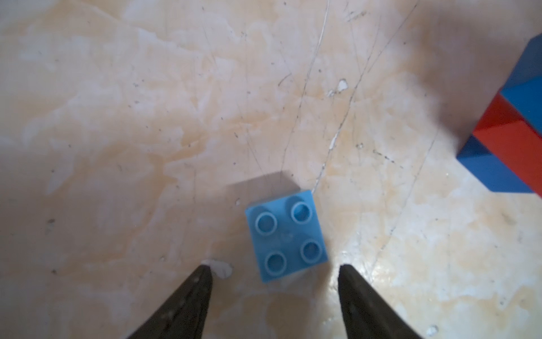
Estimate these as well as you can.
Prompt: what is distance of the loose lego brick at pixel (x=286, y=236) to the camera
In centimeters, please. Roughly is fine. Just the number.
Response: 8

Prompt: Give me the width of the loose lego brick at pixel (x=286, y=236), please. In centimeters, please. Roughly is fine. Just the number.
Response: 3

